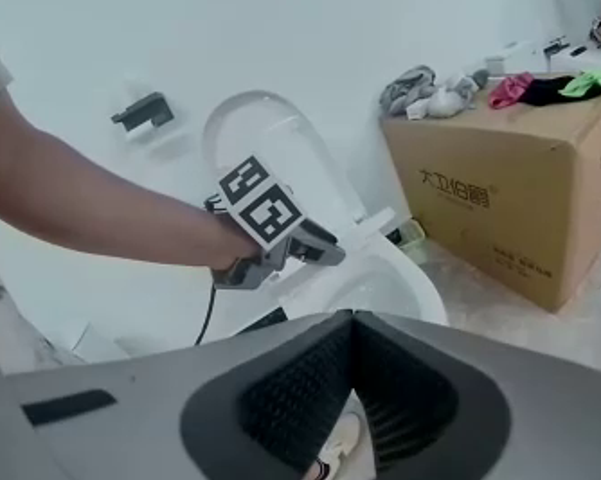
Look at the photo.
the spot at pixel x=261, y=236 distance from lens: 12.1 in
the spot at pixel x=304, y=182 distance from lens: 34.4 in
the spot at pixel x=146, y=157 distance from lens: 36.8 in
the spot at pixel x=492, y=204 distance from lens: 28.4 in
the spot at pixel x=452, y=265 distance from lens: 44.5 in
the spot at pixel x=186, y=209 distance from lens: 12.4 in
